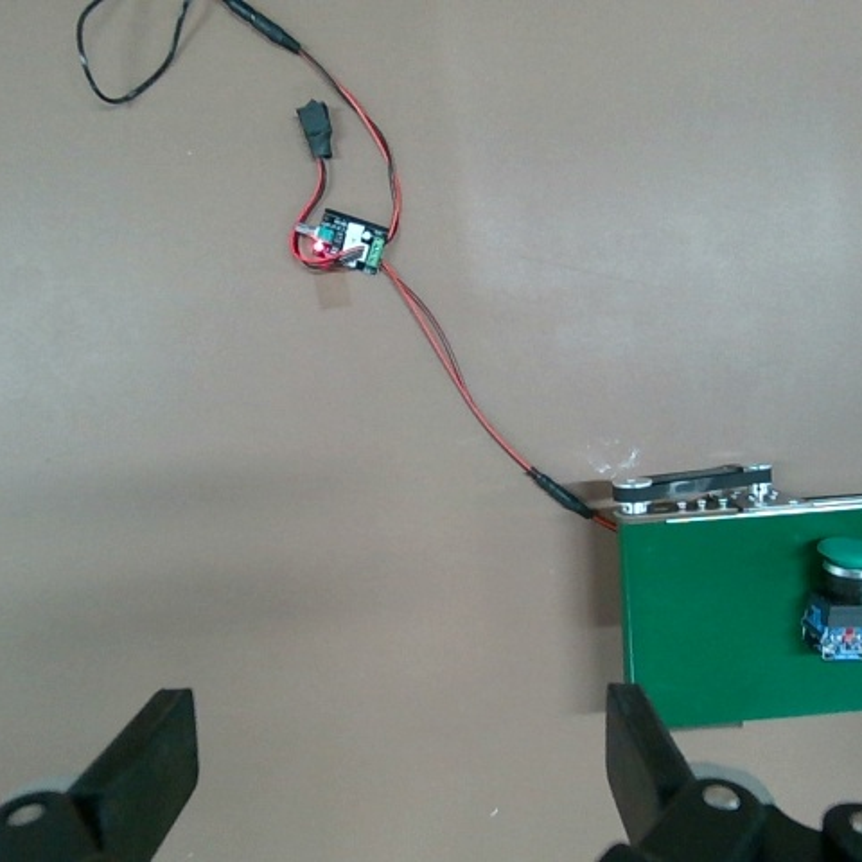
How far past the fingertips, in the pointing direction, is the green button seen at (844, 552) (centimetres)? Approx. 30 cm.
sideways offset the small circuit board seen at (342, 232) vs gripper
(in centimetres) 7 cm left or so.
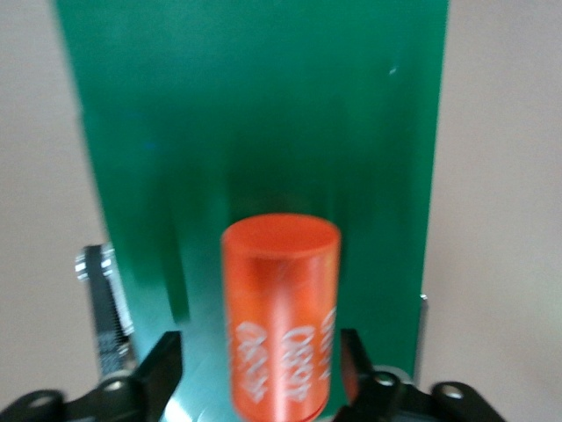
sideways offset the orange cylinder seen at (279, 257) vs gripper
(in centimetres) 1 cm right or so.
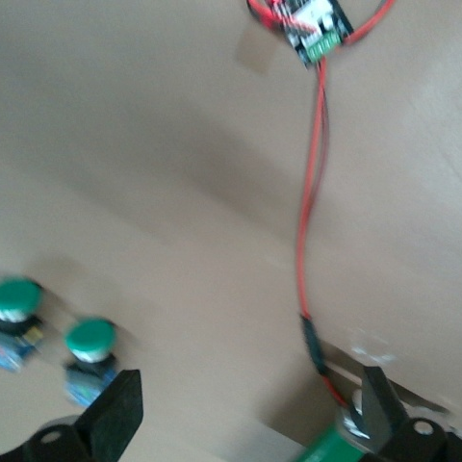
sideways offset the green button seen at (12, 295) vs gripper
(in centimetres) 21 cm left or so.
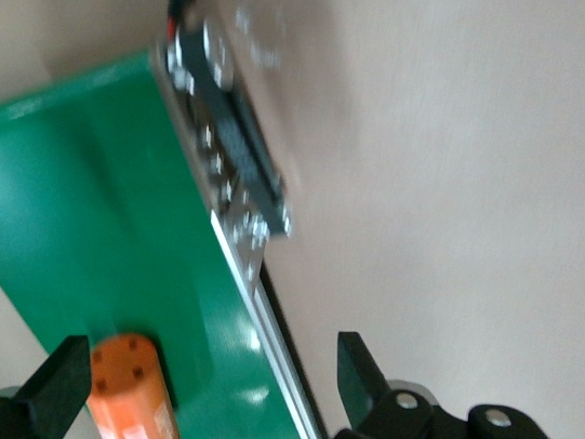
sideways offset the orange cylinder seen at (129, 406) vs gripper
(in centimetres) 5 cm left or so.
